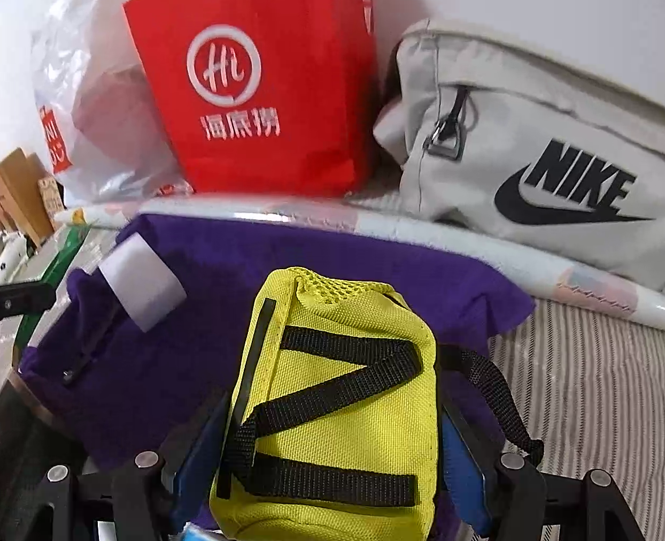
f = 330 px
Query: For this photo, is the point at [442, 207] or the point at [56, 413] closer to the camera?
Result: point at [56, 413]
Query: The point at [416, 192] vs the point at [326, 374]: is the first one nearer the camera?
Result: No
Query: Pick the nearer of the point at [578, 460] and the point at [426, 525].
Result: point at [426, 525]
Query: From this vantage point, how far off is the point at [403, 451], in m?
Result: 0.085
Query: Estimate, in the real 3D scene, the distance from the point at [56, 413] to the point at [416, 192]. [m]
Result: 0.331
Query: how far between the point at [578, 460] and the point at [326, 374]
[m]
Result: 0.185
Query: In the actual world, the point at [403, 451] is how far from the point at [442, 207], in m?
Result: 0.210
